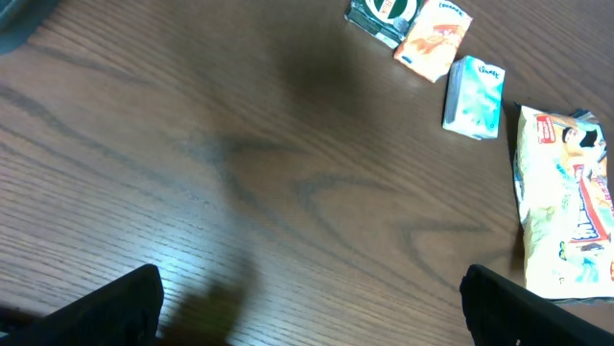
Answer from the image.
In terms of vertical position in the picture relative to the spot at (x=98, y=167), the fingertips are further down.
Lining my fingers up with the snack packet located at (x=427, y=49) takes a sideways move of 11.5 cm right.
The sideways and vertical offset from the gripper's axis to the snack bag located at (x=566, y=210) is 28.3 cm right and 11.2 cm down.
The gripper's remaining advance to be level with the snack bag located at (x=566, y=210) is 21.6 cm.
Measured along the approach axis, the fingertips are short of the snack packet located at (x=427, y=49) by 25.3 cm.
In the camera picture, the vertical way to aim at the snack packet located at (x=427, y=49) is up.
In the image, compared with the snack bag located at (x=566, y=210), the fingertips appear lower.
